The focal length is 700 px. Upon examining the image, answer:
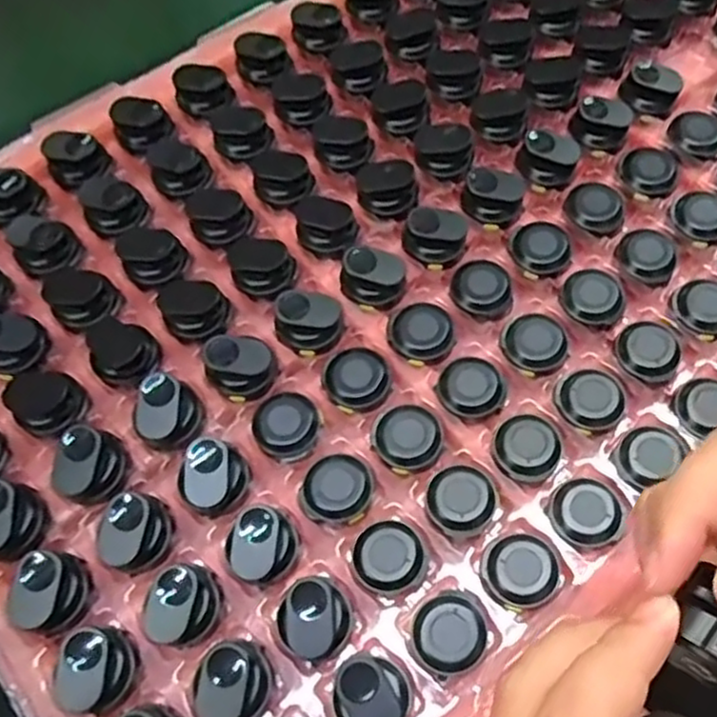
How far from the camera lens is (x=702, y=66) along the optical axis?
1.303 ft

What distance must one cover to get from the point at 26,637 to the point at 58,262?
171 millimetres

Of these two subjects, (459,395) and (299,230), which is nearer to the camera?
(459,395)

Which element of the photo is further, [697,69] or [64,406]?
[697,69]

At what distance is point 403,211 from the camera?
355 mm

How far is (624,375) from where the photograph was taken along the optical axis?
305mm

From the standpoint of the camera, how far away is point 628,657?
0.15 m

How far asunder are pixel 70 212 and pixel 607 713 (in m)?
0.33

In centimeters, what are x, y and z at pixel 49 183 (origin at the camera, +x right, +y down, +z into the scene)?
(-15.3, -8.5, 37.6)

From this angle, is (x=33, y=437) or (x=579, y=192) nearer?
(x=33, y=437)

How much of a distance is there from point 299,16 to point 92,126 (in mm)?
126

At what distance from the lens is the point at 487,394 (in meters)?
0.30

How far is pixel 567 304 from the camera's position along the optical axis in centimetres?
32.5

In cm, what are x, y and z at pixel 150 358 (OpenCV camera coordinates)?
(-9.1, 0.2, 32.5)

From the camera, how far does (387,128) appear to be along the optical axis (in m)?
0.38

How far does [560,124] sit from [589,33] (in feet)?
0.19

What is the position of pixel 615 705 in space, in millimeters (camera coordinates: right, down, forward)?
(57, 77, 143)

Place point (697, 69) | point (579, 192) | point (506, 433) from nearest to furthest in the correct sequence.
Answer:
point (506, 433) → point (579, 192) → point (697, 69)

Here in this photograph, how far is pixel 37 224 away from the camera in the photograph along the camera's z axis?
347 millimetres

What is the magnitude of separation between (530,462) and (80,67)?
2.755ft

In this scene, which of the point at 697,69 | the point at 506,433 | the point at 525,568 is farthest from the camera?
the point at 697,69

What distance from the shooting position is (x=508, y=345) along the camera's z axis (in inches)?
12.50

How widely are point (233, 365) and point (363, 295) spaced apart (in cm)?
6.9
